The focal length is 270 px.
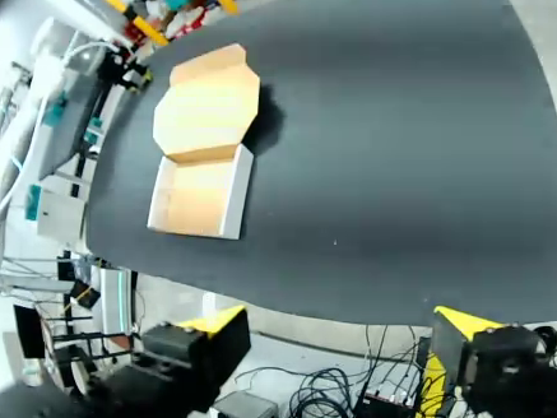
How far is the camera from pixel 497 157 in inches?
10.41

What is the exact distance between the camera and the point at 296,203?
38.6cm

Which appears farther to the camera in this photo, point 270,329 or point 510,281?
point 270,329

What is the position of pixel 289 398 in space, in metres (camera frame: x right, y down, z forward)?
(0.004, 0.817, 0.953)

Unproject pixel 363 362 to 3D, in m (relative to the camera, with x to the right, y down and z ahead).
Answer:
(0.300, 0.597, 0.868)

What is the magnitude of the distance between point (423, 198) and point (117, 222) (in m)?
0.69

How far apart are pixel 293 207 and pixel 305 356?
2.767ft

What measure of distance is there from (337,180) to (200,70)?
1.070ft

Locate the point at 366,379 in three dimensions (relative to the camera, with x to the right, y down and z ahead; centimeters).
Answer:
(30.4, 66.2, 83.8)

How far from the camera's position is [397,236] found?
12.30 inches

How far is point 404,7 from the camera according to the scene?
37.9 cm

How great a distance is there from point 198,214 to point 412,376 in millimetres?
932

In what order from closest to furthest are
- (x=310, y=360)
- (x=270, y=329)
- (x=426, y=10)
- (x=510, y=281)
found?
(x=510, y=281) → (x=426, y=10) → (x=310, y=360) → (x=270, y=329)

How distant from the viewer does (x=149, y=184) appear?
22.45 inches

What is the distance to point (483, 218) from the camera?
0.862 ft

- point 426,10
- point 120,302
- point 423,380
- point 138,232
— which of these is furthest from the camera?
point 120,302

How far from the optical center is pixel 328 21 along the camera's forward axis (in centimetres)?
44.9

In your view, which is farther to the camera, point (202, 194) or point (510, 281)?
point (202, 194)

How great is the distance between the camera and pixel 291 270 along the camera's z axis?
0.37 meters

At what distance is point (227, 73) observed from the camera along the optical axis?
1.348 feet

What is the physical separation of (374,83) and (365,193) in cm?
18.5

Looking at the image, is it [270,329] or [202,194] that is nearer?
[202,194]

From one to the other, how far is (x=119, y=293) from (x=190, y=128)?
5.278ft
